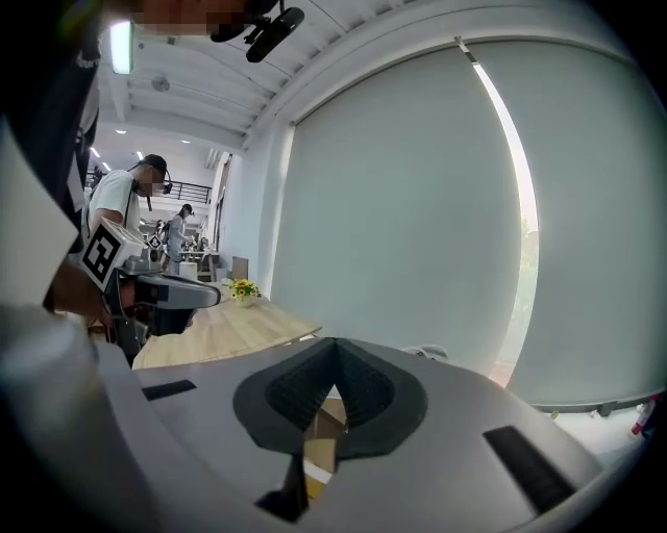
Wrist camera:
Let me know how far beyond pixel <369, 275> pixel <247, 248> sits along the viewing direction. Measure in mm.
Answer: 706
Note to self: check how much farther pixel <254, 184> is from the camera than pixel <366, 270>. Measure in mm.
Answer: 591
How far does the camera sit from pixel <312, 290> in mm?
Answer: 1222
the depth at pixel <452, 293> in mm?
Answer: 618
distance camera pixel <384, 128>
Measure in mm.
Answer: 754
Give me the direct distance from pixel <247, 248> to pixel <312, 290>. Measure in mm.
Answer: 958
